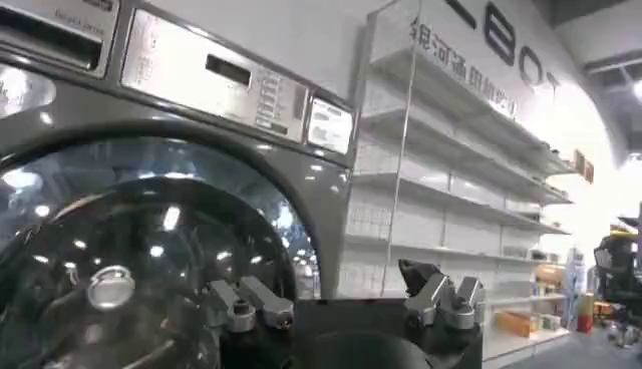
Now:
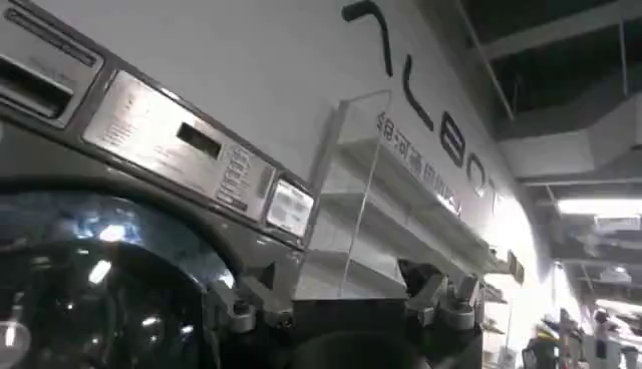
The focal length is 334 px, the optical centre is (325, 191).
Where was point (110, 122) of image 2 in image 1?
[141, 65]
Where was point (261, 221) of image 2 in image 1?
[302, 142]
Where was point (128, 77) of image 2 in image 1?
[146, 15]
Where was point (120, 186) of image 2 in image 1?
[166, 126]
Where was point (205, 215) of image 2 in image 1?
[249, 143]
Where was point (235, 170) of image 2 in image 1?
[268, 95]
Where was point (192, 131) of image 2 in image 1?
[219, 62]
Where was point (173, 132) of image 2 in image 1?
[201, 66]
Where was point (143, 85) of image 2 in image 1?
[163, 22]
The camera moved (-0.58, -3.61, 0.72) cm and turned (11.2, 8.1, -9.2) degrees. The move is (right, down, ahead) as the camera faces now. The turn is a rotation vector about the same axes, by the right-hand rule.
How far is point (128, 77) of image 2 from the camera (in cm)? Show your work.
In image 1: (146, 15)
Lens distortion: small
With the camera's turn undone = (146, 15) rotated by (-11.2, -8.1, 9.2) degrees = (126, 52)
Parallax in y = 52 - 77 = -25 px
Pixels from centre = 52 - 191 = -139 px
Depth = (focal length * move down - pixels from centre * move ahead) / parallax = (334 * (-3.61) - (-139) * 0.72) / (-25) = (-1205.74 - (-100.08)) / (-25) = -1105.66 / (-25) = 44.2 cm
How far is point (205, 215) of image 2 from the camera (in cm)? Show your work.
In image 1: (249, 143)
Lens distortion: small
With the camera's turn undone = (249, 143) rotated by (-11.2, -8.1, 9.2) degrees = (203, 192)
Parallax in y = 192 - 215 = -23 px
Pixels from centre = 192 - 191 = 1 px
Depth = (focal length * move down - pixels from centre * move ahead) / parallax = (334 * (-3.61) - 1 * 0.72) / (-23) = (-1205.74 - 0.72) / (-23) = -1206.46 / (-23) = 52.5 cm
